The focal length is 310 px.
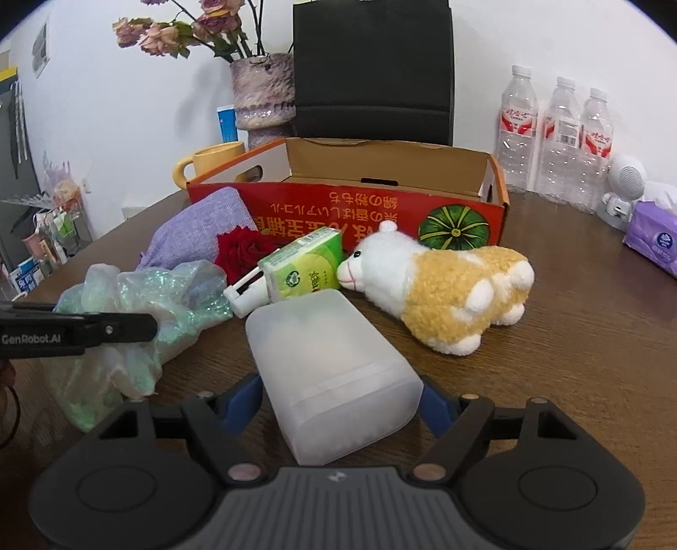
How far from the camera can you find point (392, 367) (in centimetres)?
12.1

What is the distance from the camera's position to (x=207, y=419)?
7.6cm

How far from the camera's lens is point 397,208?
0.246 metres

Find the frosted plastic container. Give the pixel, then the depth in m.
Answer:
(330, 372), 0.120 m

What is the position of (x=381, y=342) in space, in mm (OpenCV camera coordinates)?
(18, 16, 134)

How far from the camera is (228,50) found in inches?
16.32

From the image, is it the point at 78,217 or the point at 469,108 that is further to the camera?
the point at 78,217

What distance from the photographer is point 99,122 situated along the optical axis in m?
0.826

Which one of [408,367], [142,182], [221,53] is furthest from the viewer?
[142,182]

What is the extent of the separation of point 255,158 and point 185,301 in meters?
0.300

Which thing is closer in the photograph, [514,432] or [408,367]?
[514,432]

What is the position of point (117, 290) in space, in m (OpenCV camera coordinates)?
(-0.150, -0.010, 0.175)

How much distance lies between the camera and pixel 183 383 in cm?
18.7

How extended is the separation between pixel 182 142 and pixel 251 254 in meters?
0.776

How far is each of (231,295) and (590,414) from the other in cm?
26.3

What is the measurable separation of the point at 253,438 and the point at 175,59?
0.951m

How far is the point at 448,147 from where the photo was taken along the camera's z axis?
0.387m

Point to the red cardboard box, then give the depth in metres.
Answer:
[381, 212], 0.253 metres

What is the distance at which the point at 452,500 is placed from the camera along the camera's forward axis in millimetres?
47
